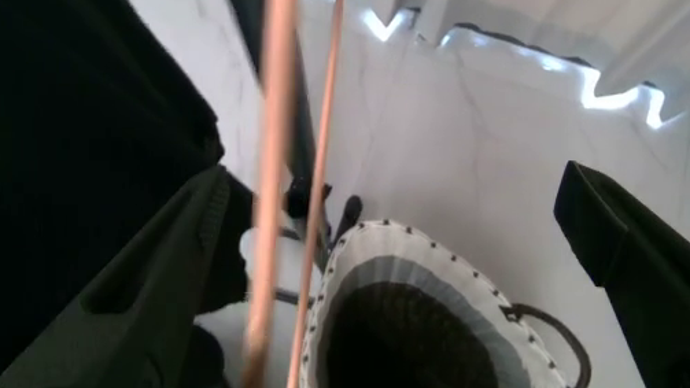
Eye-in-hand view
Operator: Quick one: pixel [387, 343] or pixel [590, 155], which is farther out from the camera?
Robot: Pixel [590, 155]
Operator: Give the 3D distance separating pixel [387, 343] and pixel [512, 213].
Robot: Roughly 44.9 cm
Operator: Pixel [495, 224] from pixel [354, 214], distance?
Robot: Roughly 35.6 cm
